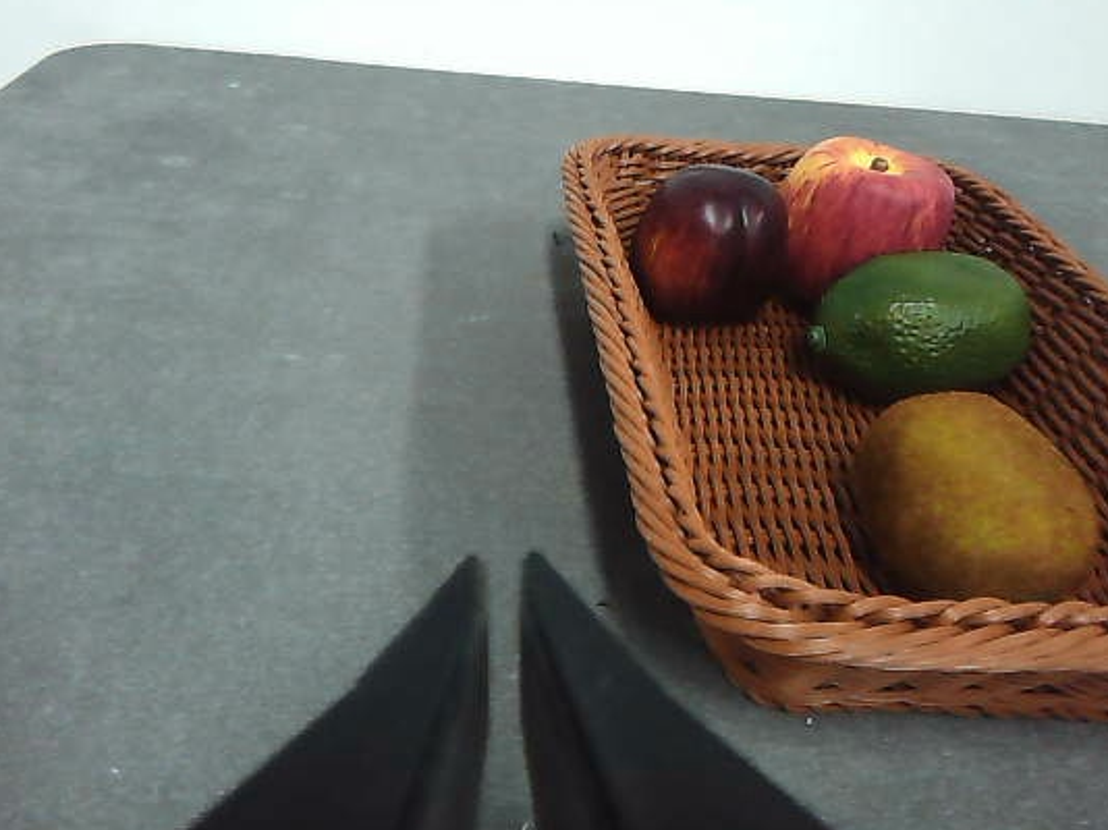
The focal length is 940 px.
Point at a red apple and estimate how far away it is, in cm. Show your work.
Position in the image: (864, 206)
Edges: (787, 232), (943, 169)
Size in pixels = √((943 - 787)² + (232 - 169)²) = 168 px
Physical size ≈ 6.6 cm
Distance = focal length × physical size / size in pixels = 940 × 6.6 / 168 = 36.9 cm
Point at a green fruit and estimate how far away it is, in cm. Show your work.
Position in the image: (924, 324)
Edges: (806, 340), (1030, 307)
Size in pixels = √((1030 - 806)² + (340 - 307)²) = 226 px
Physical size ≈ 7.8 cm
Distance = focal length × physical size / size in pixels = 940 × 7.8 / 226 = 32.4 cm
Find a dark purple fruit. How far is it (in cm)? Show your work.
Position in the image: (712, 239)
Edges: (709, 167), (709, 322)
Size in pixels = 322 - 167 = 155 px
Physical size ≈ 6.3 cm
Distance = focal length × physical size / size in pixels = 940 × 6.3 / 155 = 38.2 cm
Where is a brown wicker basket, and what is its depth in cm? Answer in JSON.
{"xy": [698, 420], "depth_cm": 33.6}
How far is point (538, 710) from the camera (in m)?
0.104
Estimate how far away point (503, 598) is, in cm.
27.0
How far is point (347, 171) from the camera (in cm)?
52.3
